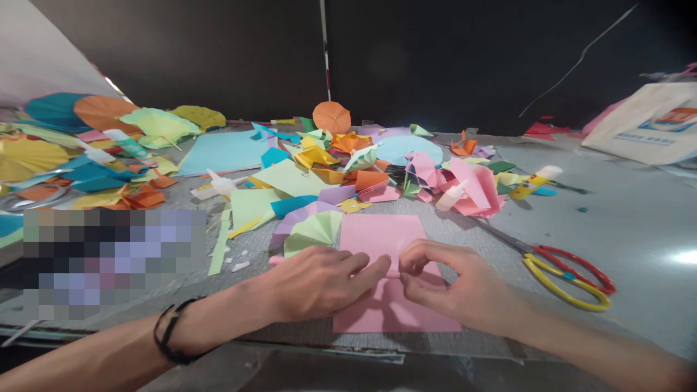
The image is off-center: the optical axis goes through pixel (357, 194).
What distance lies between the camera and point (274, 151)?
0.422m

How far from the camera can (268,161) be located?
404 millimetres

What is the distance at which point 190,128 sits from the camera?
23.67 inches

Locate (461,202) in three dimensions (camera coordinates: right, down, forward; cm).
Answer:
(21.3, 2.3, 36.1)

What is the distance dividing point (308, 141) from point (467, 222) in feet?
1.545

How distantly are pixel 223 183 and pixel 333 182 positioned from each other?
7.99 inches

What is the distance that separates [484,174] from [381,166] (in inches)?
8.75

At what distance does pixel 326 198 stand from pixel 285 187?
96 millimetres

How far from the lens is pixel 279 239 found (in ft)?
0.865

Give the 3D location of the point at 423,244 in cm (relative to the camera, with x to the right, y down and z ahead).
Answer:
(7.4, 7.5, 19.5)

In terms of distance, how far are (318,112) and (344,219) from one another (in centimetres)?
51.4

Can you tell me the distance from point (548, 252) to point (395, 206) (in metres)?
0.268

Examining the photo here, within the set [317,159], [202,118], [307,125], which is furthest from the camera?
[202,118]

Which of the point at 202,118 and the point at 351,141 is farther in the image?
the point at 202,118

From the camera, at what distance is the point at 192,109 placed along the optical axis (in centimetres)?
62.5

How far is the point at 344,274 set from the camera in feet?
0.547

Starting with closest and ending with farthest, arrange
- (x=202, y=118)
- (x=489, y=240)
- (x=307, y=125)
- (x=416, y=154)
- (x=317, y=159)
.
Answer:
(x=489, y=240) → (x=416, y=154) → (x=317, y=159) → (x=307, y=125) → (x=202, y=118)

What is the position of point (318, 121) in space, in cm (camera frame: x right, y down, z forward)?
(-13.0, -32.8, 59.9)

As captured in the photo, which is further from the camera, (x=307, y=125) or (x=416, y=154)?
(x=307, y=125)

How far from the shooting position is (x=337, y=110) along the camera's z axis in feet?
2.010

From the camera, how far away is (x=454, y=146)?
62.1 centimetres

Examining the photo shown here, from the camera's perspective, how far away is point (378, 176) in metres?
0.380

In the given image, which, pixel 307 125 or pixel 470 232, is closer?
pixel 470 232
